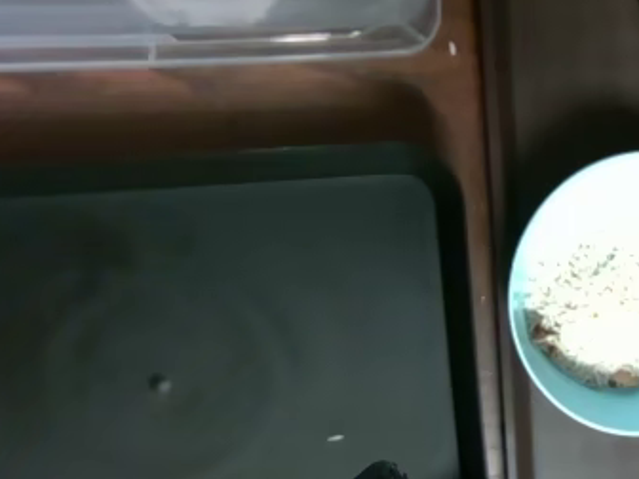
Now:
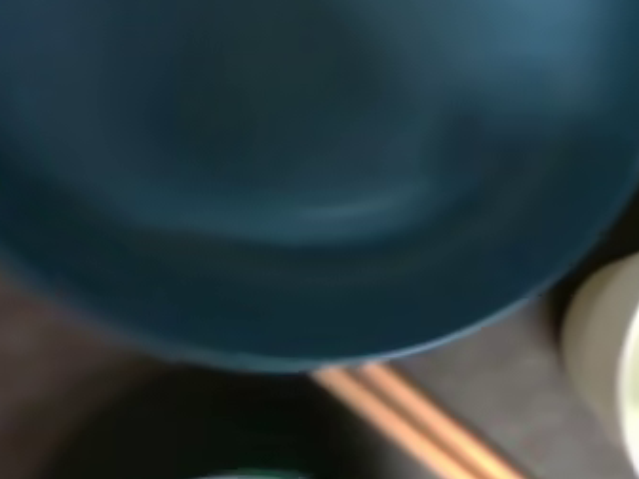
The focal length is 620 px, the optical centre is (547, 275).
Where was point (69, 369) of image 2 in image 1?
[590, 93]
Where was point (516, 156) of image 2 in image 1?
out of view
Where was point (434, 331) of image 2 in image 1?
out of view
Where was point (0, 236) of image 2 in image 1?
out of view
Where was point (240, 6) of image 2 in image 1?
out of view
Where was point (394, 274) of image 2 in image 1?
out of view
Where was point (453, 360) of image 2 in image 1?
out of view
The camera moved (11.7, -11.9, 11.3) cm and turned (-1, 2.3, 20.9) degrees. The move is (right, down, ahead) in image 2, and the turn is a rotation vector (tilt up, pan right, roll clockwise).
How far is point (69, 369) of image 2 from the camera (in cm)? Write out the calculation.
Match in image 1: (590, 93)
Lens distortion: too large to triangulate
Estimated depth ≈ 18.0 cm
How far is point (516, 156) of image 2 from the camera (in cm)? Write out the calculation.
Match in image 1: out of view, so can't triangulate
Estimated depth ≈ 20.1 cm
